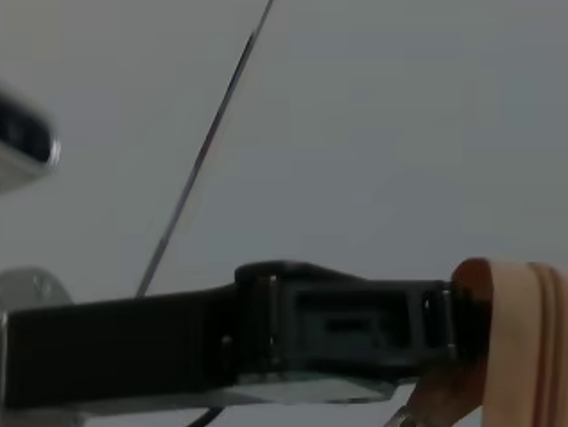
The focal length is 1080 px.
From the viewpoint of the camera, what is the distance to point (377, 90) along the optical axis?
2.257ft

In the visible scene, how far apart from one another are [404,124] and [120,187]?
182 mm

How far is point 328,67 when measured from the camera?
2.239 ft

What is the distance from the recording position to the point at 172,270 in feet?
2.231

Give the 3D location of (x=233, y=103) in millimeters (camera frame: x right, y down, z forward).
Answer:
(-31, -69, 677)

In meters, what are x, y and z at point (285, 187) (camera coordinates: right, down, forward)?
(0.001, -0.016, 0.685)

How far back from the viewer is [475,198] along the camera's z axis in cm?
70.3

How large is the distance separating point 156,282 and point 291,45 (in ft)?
0.556

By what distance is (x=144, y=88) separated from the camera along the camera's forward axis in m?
0.669

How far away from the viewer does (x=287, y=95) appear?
2.233ft

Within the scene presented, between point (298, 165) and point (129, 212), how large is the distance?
4.24 inches

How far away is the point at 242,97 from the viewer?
677mm

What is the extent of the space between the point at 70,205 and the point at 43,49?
95mm

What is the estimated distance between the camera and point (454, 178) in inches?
27.54

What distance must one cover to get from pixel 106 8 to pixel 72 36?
0.088 ft

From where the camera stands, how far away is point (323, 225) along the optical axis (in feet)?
2.264

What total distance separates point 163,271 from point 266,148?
9.9cm

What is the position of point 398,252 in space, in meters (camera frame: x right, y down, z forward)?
(0.074, 0.025, 0.698)
